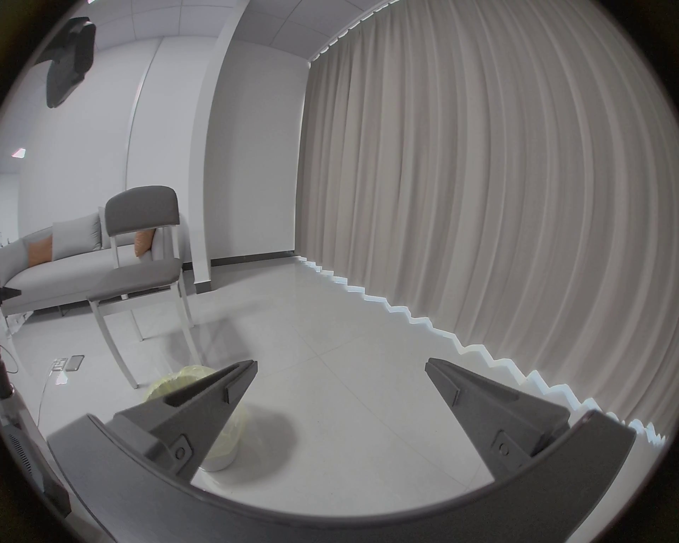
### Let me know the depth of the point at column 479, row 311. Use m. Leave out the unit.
0.798

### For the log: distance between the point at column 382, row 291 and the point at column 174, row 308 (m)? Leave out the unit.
1.578

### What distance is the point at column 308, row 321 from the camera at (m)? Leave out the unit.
1.112

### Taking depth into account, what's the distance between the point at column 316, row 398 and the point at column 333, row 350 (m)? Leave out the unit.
0.291

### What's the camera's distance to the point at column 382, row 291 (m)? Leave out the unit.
1.411

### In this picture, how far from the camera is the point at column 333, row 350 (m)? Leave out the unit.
0.884

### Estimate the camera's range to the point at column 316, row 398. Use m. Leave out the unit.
0.612

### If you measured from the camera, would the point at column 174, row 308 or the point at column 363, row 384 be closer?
point at column 363, row 384

